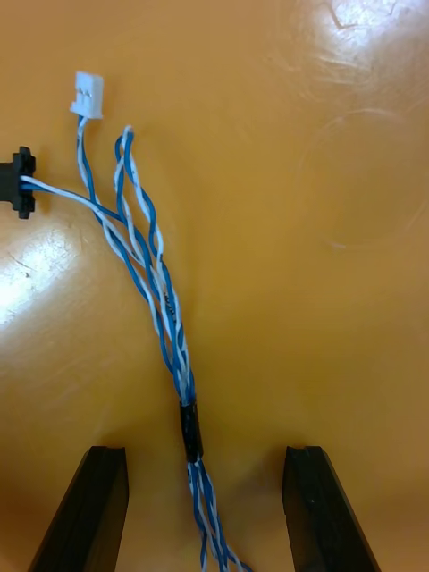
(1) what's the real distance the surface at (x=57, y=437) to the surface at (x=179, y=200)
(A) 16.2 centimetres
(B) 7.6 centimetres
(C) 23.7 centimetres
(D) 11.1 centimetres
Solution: B
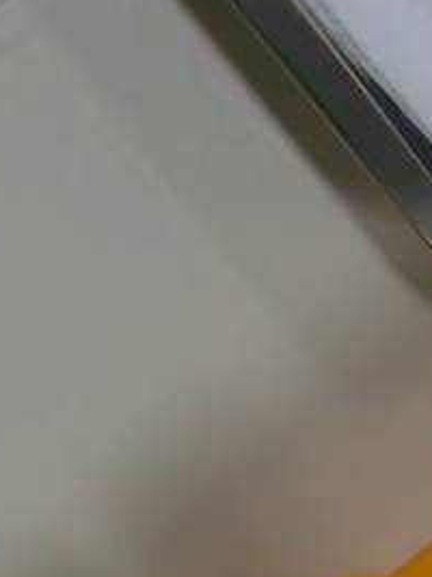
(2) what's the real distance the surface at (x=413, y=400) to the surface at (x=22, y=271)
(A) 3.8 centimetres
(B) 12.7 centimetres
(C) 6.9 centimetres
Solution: B
